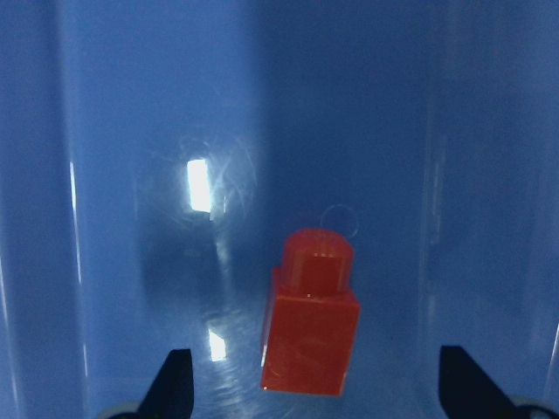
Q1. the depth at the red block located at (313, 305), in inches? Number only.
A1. 5.5

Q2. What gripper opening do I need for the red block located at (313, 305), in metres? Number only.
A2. 0.031

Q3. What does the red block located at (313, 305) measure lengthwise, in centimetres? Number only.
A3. 6.0

